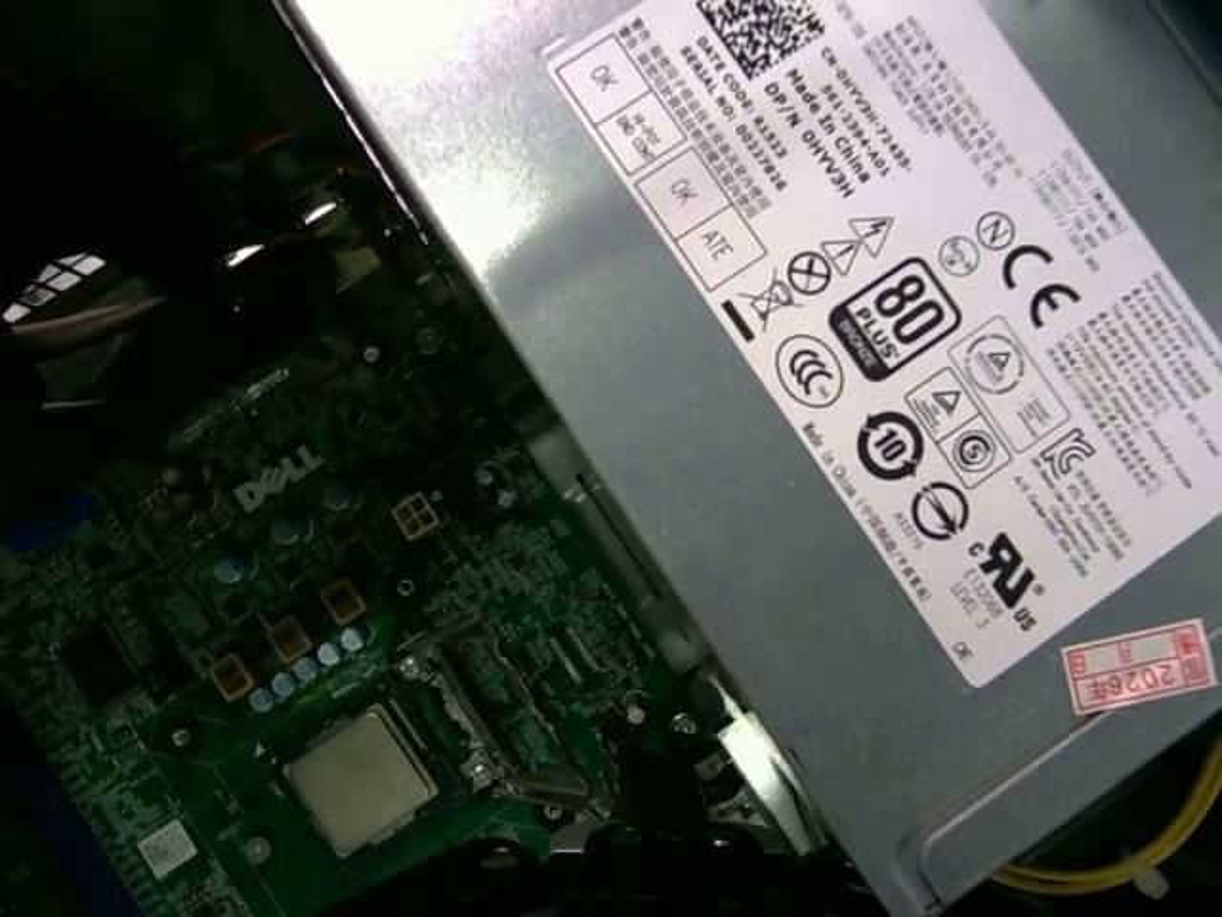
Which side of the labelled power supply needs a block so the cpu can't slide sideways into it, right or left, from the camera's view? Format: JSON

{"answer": "left"}

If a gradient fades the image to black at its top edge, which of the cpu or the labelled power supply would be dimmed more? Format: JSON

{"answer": "the labelled power supply"}

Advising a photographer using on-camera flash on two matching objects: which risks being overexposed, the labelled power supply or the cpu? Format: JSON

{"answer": "the labelled power supply"}

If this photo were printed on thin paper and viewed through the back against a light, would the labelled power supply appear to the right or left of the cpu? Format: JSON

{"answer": "left"}

